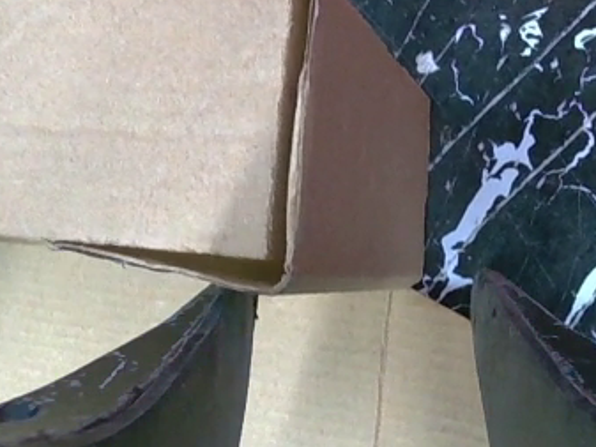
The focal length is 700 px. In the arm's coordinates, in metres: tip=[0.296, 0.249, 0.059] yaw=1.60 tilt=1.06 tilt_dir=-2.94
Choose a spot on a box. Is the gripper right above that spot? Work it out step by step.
Box: at (207, 121)
Going straight down, the gripper lands at: (364, 293)
Gap right in the picture ≈ -0.010 m
Gap up in the picture ≈ 0.026 m
Picture right, in the arm's axes = (cos(yaw), sin(yaw)) = (cos(1.60), sin(1.60)) = (-0.029, 1.000)
Picture up, in the arm's axes = (-sin(yaw), cos(yaw)) = (-1.000, -0.029)
Move = gap right × picture right + gap up × picture up = -0.010 × (-0.029, 1.000) + 0.026 × (-1.000, -0.029) = (-0.026, -0.011) m
New position = tip + move = (0.296, 0.249) + (-0.026, -0.011) = (0.270, 0.238) m
Distance to move = √((-0.026)² + (-0.011)²) = 0.028 m
Lined up (within 0.02 m)? 0.028 ≥ 0.02, so no
